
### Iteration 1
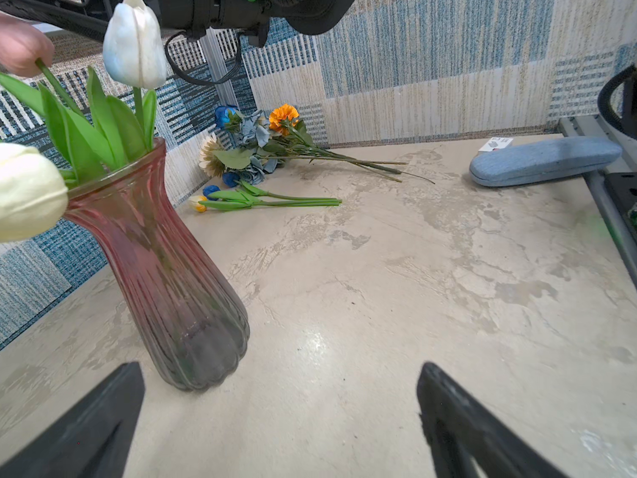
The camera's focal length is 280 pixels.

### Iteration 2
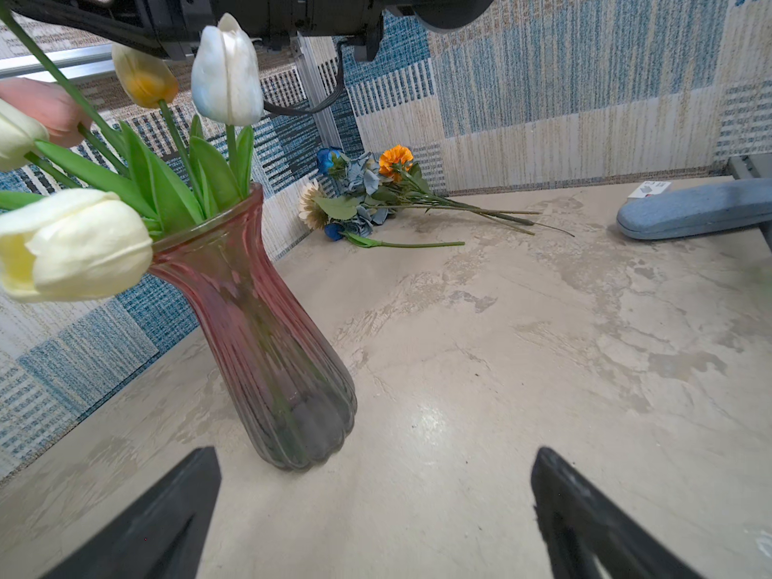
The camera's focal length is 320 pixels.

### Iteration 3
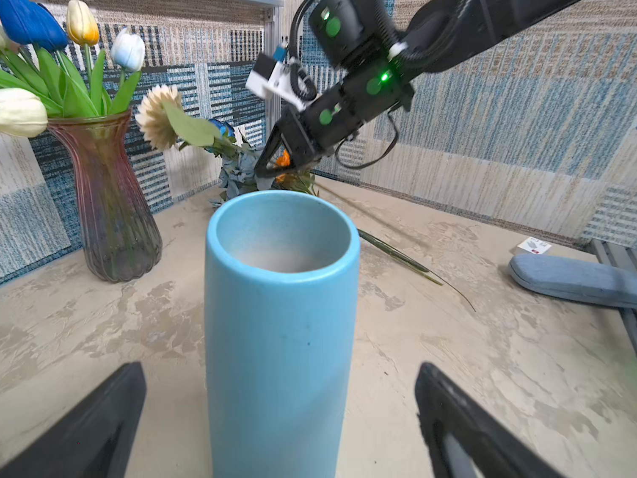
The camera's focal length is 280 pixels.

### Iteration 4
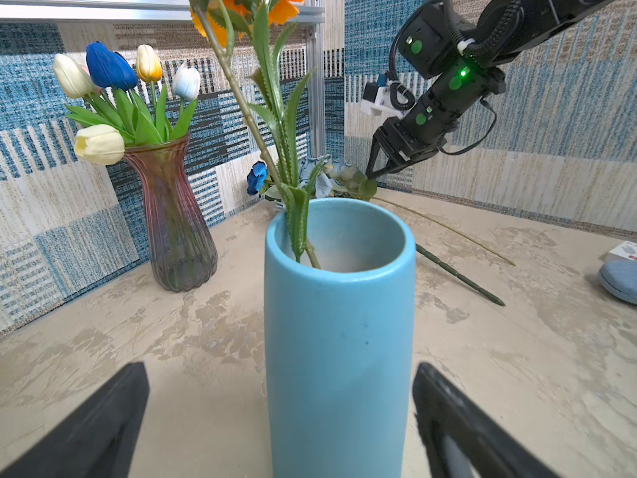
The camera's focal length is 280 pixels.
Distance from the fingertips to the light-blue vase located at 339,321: 3.4 cm.
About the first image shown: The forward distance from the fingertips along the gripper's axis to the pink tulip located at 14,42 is 17.9 cm.
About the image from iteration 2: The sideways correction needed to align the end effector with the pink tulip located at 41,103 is 18.8 cm left.
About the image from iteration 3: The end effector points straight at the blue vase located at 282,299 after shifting 0.3 cm right and 1.5 cm up.
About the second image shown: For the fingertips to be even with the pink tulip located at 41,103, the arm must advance 15.1 cm.
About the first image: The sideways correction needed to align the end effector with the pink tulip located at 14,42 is 18.8 cm left.
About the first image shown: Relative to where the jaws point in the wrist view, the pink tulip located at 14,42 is 10.0 cm up.
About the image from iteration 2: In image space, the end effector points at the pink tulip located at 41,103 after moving up.
